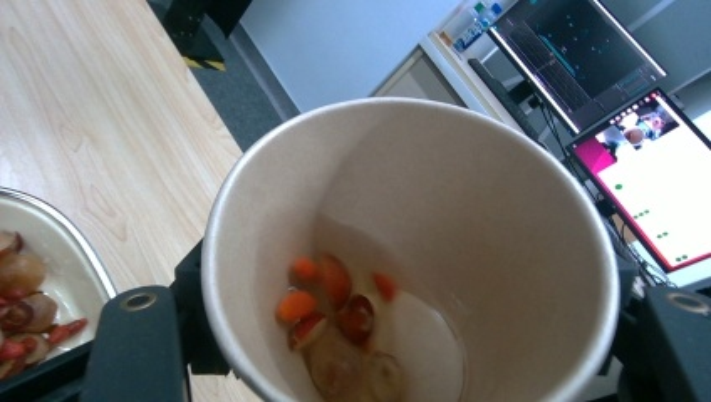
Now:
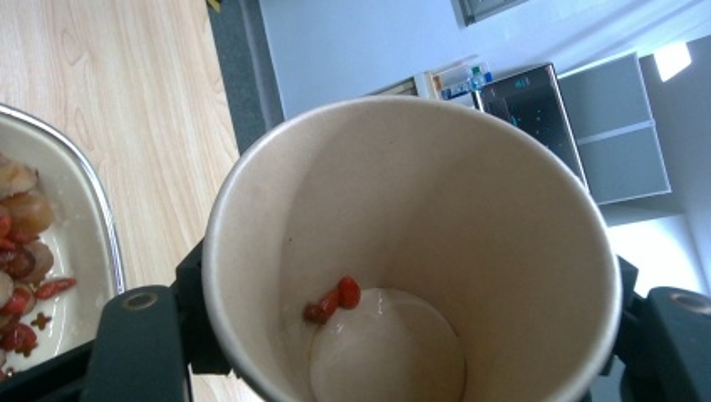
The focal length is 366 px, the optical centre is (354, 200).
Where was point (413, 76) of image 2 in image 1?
[418, 43]
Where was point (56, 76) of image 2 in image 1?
[65, 165]
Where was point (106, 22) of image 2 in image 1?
[95, 106]
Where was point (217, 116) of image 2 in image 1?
[224, 149]
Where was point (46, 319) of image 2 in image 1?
hidden
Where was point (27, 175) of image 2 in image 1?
[5, 237]
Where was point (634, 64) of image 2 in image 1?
out of view
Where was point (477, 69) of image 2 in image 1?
[480, 6]
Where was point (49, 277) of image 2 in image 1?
[58, 322]
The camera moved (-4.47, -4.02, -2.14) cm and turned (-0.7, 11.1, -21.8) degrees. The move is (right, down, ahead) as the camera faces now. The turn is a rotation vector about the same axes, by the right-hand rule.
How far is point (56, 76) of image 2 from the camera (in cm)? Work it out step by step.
Match in image 1: (65, 165)
Lens distortion: small
With the camera's turn undone = (65, 165) rotated by (0.7, -11.1, 21.8) degrees = (-28, 12)
Shift in x = -28 - 56 = -84 px
Pixels from centre = -28 - 354 = -382 px
Depth = (focal length × move right - pixels from centre × move ahead) / shift = (366 × (-4.47) - (-382) × (-2.14)) / (-84) = (-1636.02 - 817.48) / (-84) = -2453.5 / (-84) = 29.2 cm
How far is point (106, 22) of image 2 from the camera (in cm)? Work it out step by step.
Match in image 1: (95, 106)
Lens distortion: small
With the camera's turn undone = (95, 106) rotated by (0.7, -11.1, 21.8) degrees = (39, -35)
Shift in x = 39 - 106 = -67 px
Pixels from centre = 39 - 354 = -315 px
Depth = (focal length × move right - pixels from centre × move ahead) / shift = (366 × (-4.47) - (-315) × (-2.14)) / (-67) = (-1636.02 - 674.1) / (-67) = -2310.12 / (-67) = 34.5 cm
